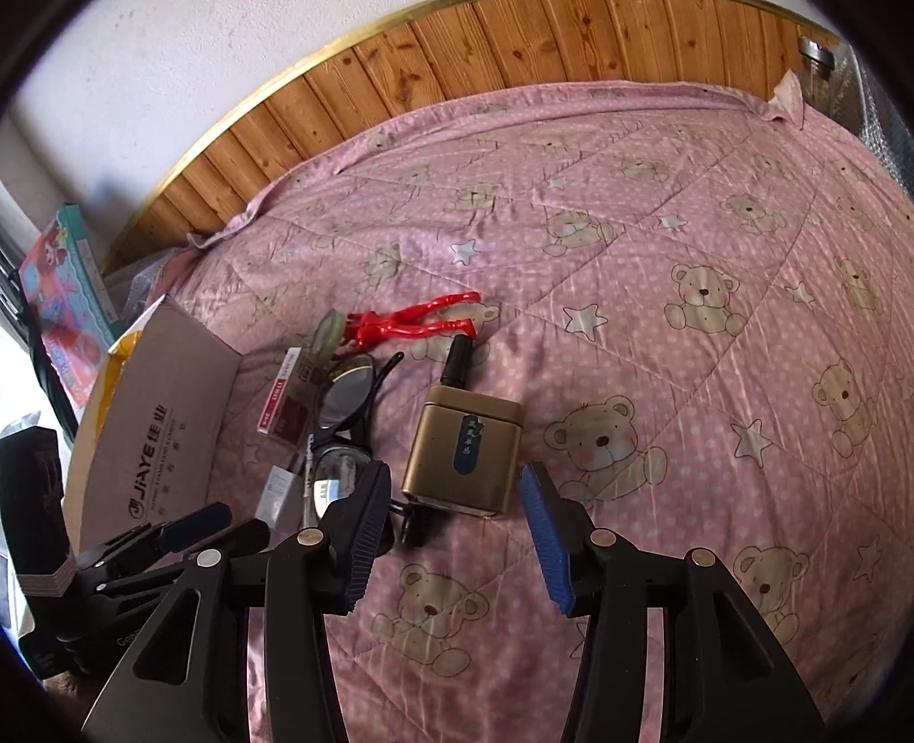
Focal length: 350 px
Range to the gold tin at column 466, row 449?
15.0 centimetres
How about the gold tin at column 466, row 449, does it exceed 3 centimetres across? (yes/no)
yes
